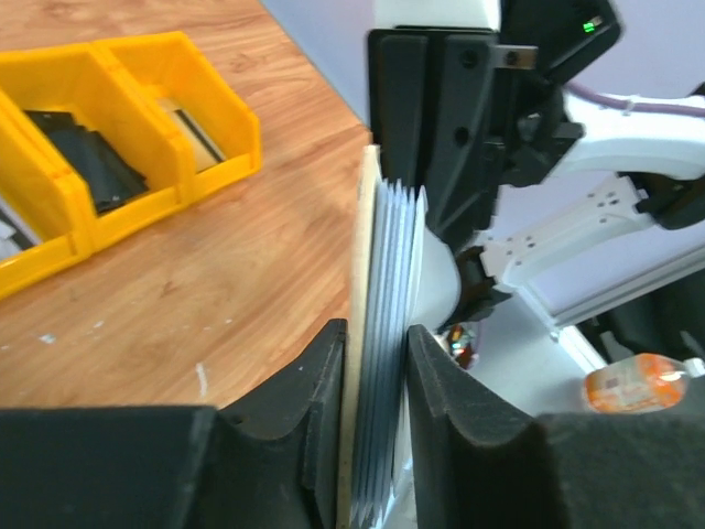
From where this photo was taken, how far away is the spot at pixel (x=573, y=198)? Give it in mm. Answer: approximately 840 millimeters
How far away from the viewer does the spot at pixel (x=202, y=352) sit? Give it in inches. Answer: approximately 19 inches
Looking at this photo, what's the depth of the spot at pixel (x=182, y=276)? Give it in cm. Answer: approximately 52 centimeters
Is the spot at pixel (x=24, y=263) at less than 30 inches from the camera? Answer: yes
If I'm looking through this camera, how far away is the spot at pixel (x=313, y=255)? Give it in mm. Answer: approximately 649 millimeters
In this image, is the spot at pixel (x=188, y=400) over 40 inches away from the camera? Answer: no
